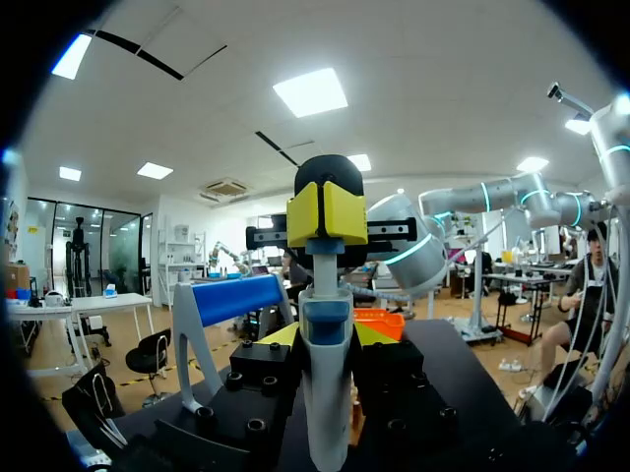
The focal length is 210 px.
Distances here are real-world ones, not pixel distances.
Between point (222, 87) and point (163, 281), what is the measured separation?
4.006 meters

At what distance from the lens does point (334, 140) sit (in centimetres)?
261.5

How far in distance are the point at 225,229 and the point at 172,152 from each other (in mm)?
3472

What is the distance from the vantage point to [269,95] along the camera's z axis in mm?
1631

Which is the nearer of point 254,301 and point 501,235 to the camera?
point 254,301

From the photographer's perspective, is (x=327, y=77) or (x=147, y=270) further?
(x=147, y=270)

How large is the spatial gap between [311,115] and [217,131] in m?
1.185

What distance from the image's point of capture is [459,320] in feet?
7.709

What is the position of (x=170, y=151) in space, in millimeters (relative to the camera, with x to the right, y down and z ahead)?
(-2241, -1370, 2187)

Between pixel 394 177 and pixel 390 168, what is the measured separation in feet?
1.045

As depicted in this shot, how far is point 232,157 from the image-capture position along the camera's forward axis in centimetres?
279.8

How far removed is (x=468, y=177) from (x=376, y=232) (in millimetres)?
4611

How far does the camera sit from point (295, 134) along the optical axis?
240.5 cm

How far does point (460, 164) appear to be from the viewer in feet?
10.256

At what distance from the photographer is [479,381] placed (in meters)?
0.310

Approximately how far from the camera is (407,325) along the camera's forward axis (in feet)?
2.656

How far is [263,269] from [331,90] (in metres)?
2.207

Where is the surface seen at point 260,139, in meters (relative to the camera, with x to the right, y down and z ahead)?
(-0.856, -1.416, 2.410)

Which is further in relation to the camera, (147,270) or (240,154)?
(147,270)

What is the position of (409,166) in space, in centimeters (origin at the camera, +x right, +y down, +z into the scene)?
(156.8, -147.4, 345.2)

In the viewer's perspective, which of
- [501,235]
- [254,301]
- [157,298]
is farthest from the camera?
[501,235]

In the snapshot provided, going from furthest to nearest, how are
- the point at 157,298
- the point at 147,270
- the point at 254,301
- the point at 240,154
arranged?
1. the point at 147,270
2. the point at 157,298
3. the point at 240,154
4. the point at 254,301

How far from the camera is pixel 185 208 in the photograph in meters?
4.238
